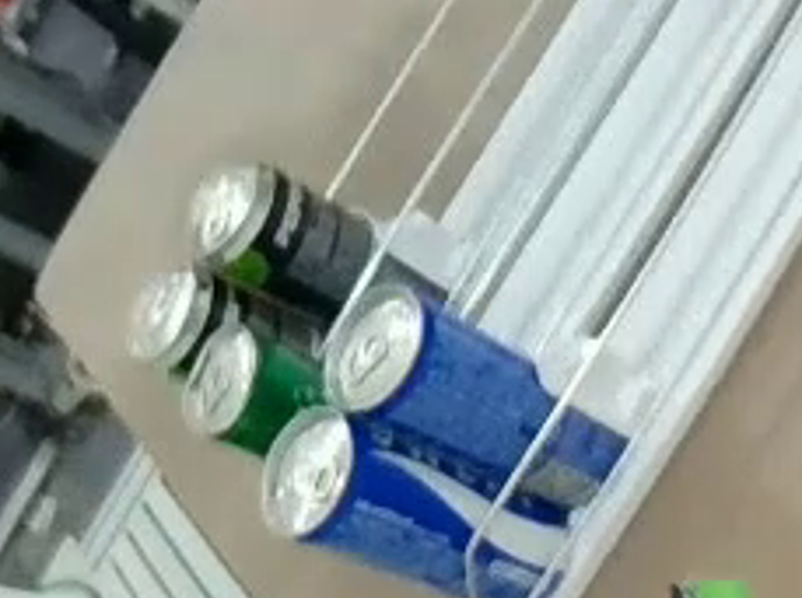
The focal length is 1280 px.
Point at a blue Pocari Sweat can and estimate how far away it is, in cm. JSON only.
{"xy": [351, 498], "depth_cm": 46.3}
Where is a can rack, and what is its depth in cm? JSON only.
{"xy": [632, 211], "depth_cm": 59.6}
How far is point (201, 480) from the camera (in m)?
0.782
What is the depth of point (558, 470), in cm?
51.8
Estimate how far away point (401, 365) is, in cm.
46.5
